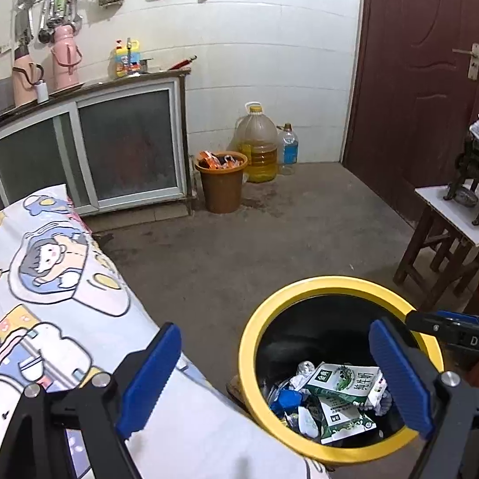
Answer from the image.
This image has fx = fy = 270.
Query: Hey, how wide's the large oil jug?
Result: Approx. 27.0cm.
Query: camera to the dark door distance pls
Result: Approx. 102.2cm.
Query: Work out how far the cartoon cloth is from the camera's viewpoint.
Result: Approx. 28.2cm.
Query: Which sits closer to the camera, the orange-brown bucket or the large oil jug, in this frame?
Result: The orange-brown bucket.
